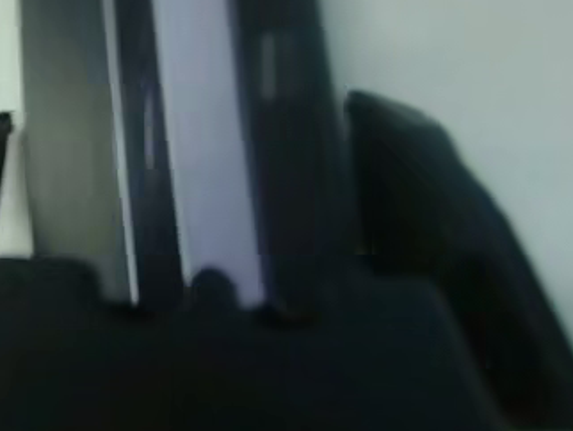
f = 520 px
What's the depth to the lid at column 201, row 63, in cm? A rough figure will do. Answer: 10 cm.
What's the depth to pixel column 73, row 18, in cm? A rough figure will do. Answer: 10 cm.
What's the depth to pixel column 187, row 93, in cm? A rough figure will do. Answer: 10 cm.
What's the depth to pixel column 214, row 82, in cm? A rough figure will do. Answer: 10 cm.
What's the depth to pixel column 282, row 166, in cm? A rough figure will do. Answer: 10 cm.
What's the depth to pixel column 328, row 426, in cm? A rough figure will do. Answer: 5 cm.
